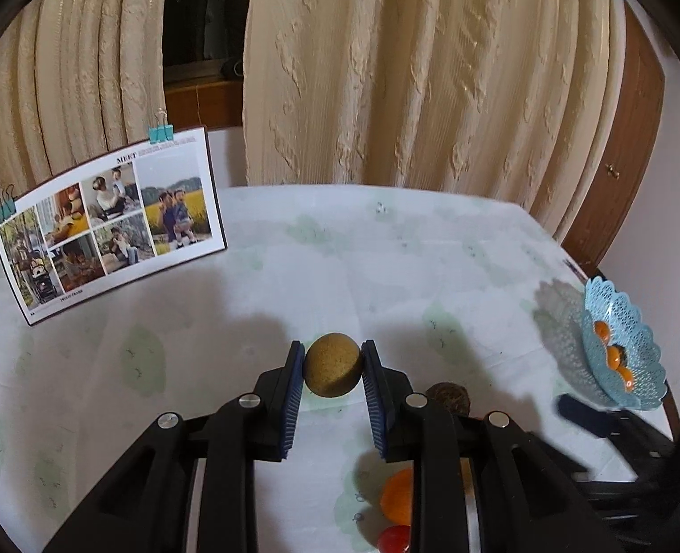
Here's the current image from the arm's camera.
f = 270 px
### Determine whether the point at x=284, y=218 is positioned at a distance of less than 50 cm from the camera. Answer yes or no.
Yes.

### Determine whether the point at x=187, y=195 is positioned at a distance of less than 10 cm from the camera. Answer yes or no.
No.

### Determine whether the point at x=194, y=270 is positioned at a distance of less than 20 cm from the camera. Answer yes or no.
No.

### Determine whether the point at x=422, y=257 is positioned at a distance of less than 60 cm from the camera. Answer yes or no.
Yes.

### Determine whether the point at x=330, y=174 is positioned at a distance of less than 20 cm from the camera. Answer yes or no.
No.

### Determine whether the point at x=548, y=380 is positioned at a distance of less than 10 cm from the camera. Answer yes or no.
No.

